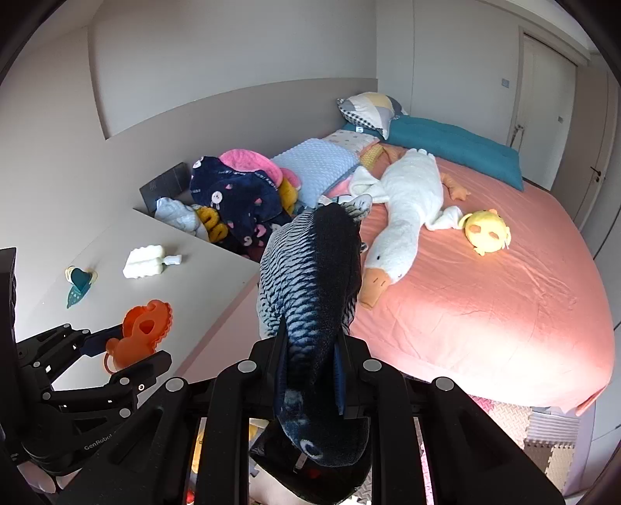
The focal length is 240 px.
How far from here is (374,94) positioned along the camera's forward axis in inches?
57.15

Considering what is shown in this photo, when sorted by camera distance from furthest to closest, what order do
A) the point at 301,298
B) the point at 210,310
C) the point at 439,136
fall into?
the point at 439,136 > the point at 210,310 > the point at 301,298

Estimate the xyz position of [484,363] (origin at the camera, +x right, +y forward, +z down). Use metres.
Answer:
(0.586, 0.589, 0.341)

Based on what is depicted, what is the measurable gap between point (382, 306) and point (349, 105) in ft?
4.53

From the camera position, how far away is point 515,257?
2.299 ft

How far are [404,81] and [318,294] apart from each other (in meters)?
2.79

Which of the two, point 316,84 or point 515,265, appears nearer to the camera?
point 515,265

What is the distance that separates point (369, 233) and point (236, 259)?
1.807 ft

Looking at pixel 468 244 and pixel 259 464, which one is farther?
pixel 468 244

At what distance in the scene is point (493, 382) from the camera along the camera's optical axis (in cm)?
61.0

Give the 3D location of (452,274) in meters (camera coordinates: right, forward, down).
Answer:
(0.462, 0.673, 0.042)

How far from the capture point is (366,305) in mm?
610

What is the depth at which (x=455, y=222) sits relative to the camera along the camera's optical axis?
811 mm

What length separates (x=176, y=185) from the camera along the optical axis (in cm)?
63.0

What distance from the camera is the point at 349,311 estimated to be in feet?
0.38

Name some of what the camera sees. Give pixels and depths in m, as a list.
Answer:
- yellow plush (487, 231): 0.690 m
- orange toy (144, 330): 0.151 m
- blue-grey plush fish (311, 280): 0.111 m
- pink sheet (485, 291): 0.615 m
- white plush goose (404, 210): 0.747 m

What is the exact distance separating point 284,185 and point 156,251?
0.40 metres

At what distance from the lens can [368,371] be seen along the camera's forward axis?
0.243 ft
